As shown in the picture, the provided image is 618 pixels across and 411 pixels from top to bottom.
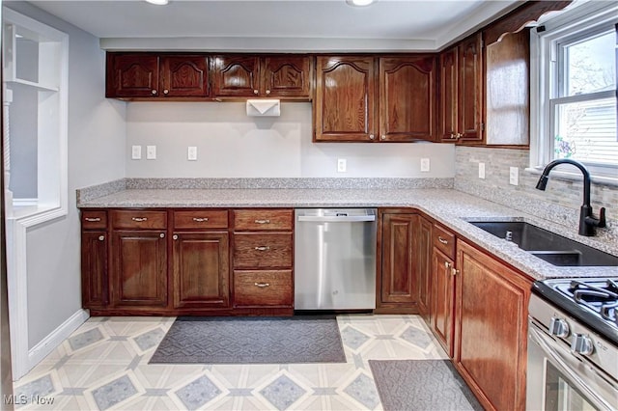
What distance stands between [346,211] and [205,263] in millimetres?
1102

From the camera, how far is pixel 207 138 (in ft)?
13.0

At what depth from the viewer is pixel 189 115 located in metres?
3.93

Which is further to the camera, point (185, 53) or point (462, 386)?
point (185, 53)

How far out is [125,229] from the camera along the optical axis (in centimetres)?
332

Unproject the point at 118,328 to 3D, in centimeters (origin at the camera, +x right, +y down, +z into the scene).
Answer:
(-134, 87, 323)

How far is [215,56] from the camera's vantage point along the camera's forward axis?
3592mm

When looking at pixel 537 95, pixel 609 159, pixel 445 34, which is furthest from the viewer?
pixel 445 34

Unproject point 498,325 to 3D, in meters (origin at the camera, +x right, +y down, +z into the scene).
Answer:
(0.80, 0.51, 1.94)

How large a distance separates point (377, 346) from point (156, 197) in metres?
1.95

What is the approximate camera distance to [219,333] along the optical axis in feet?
10.4

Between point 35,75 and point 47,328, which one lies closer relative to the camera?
point 47,328

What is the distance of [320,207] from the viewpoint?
3332mm

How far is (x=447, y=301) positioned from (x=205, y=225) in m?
1.74

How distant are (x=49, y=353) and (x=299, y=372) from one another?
1.56 m

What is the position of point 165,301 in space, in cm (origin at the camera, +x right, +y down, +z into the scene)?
(-106, 71, 338)

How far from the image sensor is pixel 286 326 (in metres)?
3.29

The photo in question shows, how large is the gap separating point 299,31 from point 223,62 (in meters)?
0.67

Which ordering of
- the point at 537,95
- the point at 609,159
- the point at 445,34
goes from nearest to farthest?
the point at 609,159 < the point at 537,95 < the point at 445,34

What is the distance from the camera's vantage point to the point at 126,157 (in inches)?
155

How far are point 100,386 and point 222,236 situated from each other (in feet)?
4.12

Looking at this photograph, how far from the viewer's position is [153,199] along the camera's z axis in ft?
11.2

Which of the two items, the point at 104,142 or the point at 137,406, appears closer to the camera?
the point at 137,406
